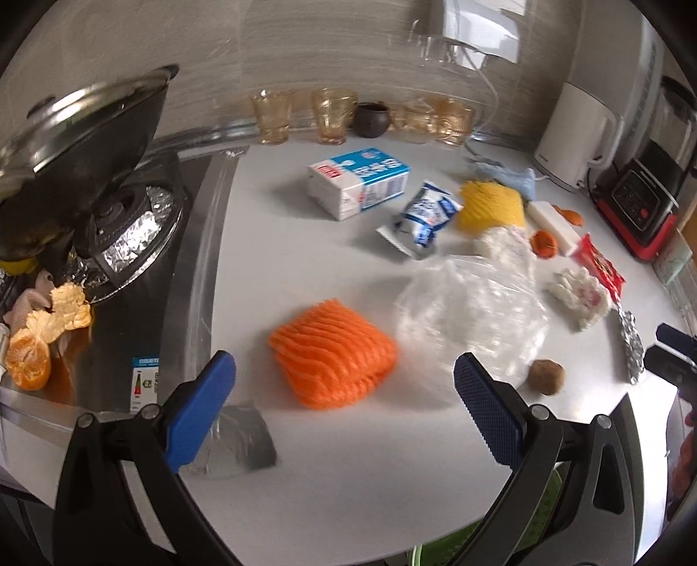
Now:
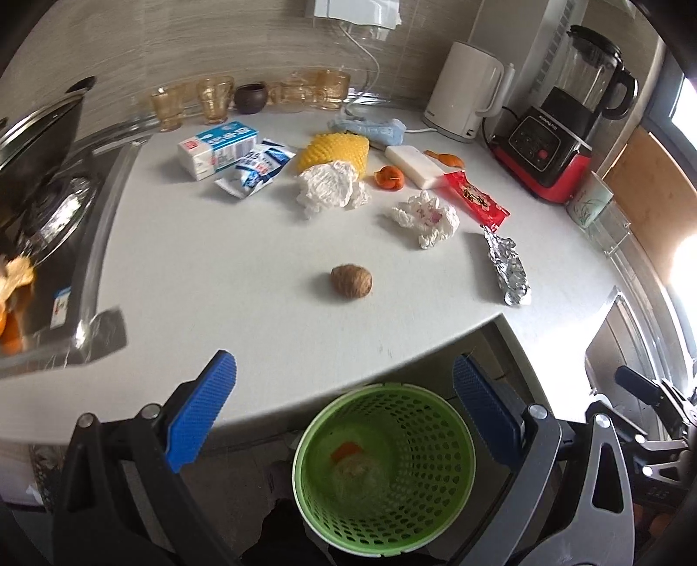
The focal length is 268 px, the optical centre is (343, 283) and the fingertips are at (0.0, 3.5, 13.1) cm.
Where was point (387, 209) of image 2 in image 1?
[551, 284]
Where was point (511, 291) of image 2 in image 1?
[634, 369]
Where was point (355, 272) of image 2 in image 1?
[556, 371]
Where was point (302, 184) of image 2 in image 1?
[481, 249]
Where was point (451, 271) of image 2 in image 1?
[599, 354]
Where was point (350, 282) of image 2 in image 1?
[552, 382]
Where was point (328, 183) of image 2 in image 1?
[510, 254]
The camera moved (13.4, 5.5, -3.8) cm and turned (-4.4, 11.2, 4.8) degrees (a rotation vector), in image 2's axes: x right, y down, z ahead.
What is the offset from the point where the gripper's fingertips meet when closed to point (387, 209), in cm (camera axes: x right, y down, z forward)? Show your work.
Same point in image 1: (551, 284)
Lens distortion: too large to triangulate
Depth by eye ≈ 33.1 cm
Right of the camera ≈ 5.7 cm
Down from the camera ≈ -9.5 cm
From the fingertips = (right, down, depth) − fingertips = (5.7, -9.5, 33.1) − (0.0, 3.5, 13.1) = (5.7, -13.0, 20.0) cm
Between the fingers? no
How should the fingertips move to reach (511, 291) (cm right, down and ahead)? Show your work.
Same point in image 1: (634, 369)
Lens distortion: too large to triangulate
Depth by eye ≈ 28.3 cm
Right of the camera ≈ 20.7 cm
Down from the camera ≈ 0.9 cm
From the fingertips = (right, down, depth) − fingertips = (20.7, 0.9, 28.3) − (0.0, 3.5, 13.1) = (20.7, -2.6, 15.2) cm
Between the fingers? no
